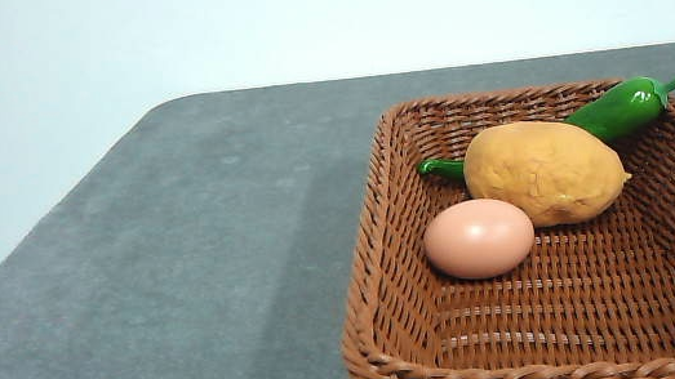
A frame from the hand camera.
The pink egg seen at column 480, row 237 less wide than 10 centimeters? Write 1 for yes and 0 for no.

1

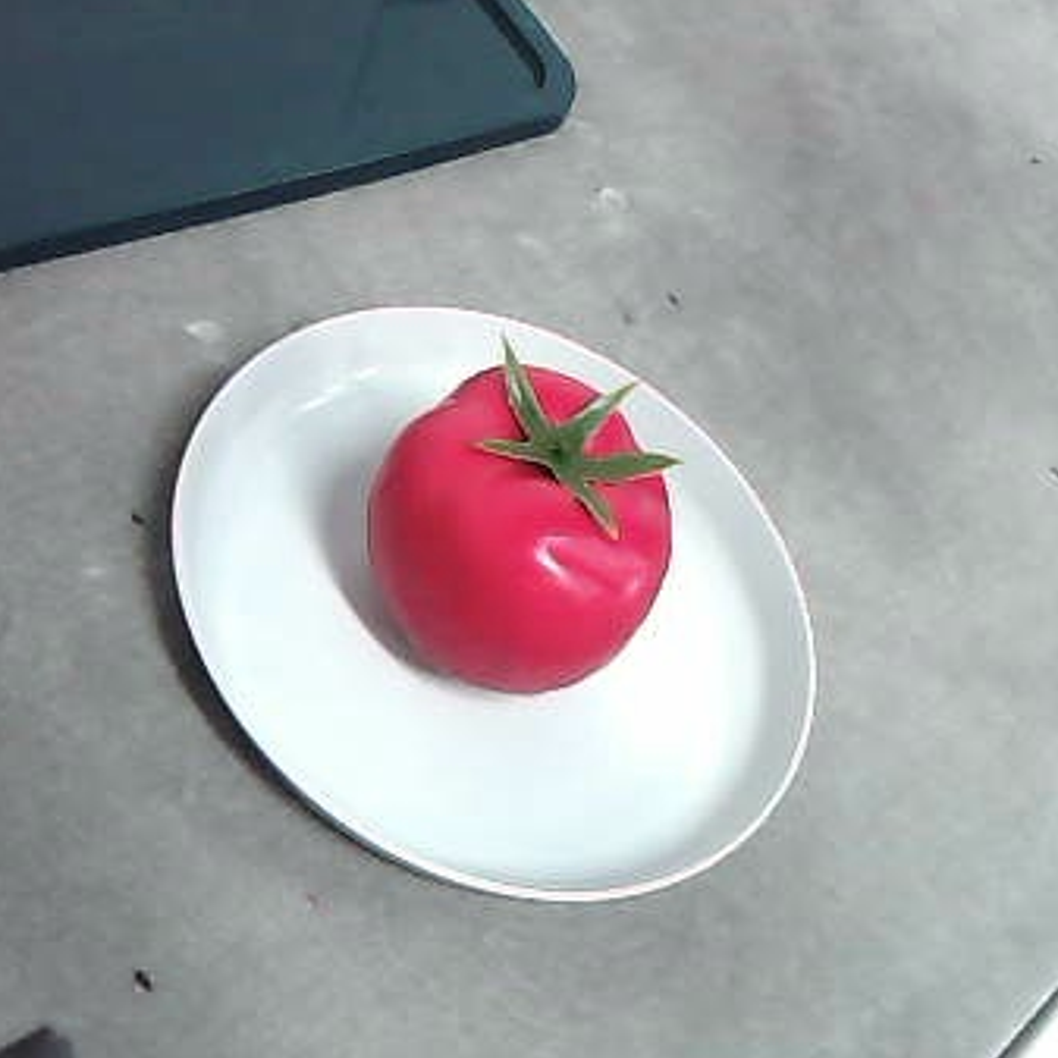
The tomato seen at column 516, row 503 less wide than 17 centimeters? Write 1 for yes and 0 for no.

1

